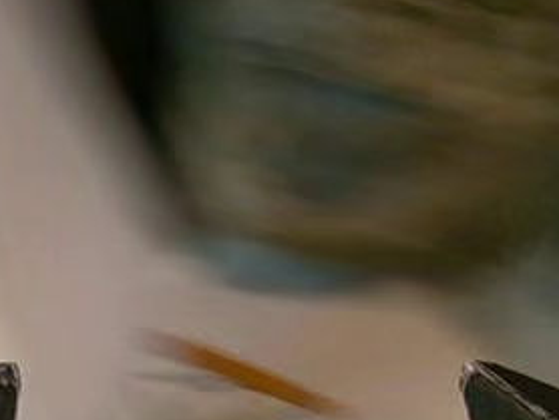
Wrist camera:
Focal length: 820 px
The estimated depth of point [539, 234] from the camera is 97.9 cm.
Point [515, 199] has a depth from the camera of 96.8 cm.
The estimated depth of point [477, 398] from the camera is 11.4 cm.
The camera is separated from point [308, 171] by 98.2 cm.
